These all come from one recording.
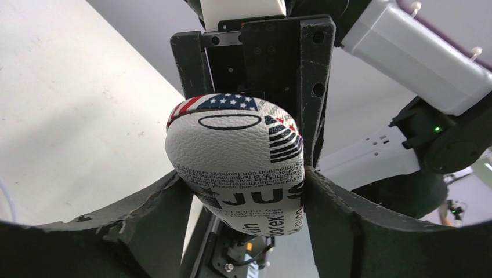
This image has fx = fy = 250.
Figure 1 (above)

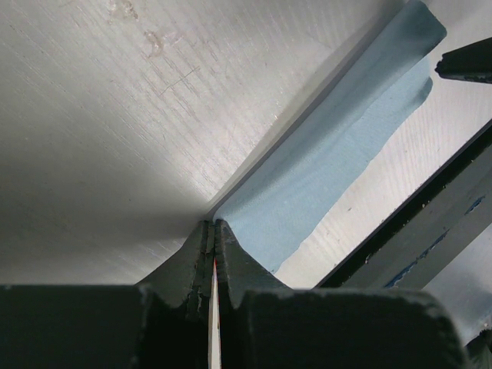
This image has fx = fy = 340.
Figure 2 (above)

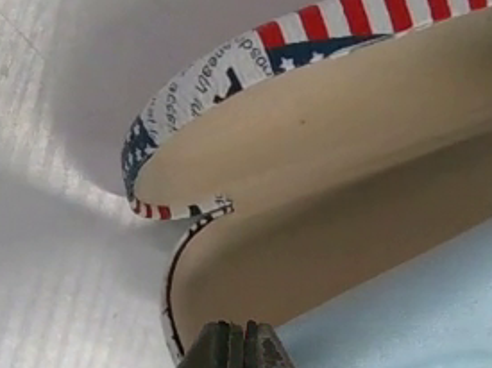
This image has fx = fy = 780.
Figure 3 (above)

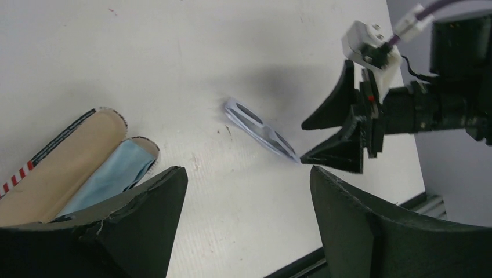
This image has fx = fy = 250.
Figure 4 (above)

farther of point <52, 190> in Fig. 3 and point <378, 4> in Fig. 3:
Point <52, 190> in Fig. 3
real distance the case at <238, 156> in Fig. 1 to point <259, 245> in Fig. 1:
429 mm
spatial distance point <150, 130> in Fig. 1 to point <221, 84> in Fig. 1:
309 mm
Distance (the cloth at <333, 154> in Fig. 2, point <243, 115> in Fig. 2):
60 mm
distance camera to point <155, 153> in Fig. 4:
291 mm
